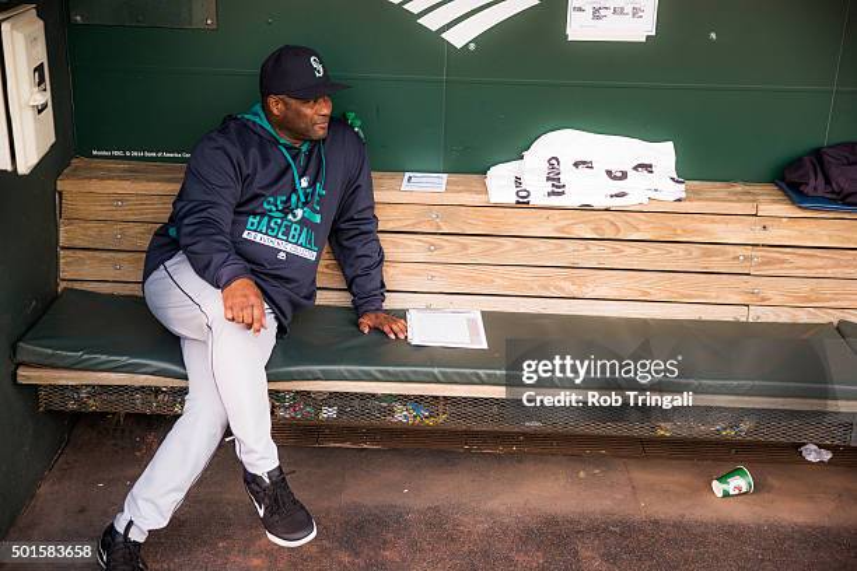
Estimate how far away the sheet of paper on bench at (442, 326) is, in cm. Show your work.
Edge pixels: (406, 327), (484, 330)
True span ≈ 27.8 cm
Span in pixels = √((484 - 406)² + (330 - 327)²) = 78 px
Focal length ≈ 1150 px
Distance from the camera = focal length × true span / span in pixels = 1150 × 27.8 / 78 = 409.9 cm
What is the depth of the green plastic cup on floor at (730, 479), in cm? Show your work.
Edge pixels: (711, 487), (753, 478)
True span ≈ 15.3 cm
Span in pixels = √((753 - 711)² + (487 - 478)²) = 43 px
Distance from the camera = focal length × true span / span in pixels = 1150 × 15.3 / 43 = 409.2 cm
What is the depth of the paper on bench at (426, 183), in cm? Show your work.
Edge pixels: (402, 181), (447, 183)
True span ≈ 17.2 cm
Span in pixels = √((447 - 402)² + (183 - 181)²) = 45 px
Distance from the camera = focal length × true span / span in pixels = 1150 × 17.2 / 45 = 439.6 cm
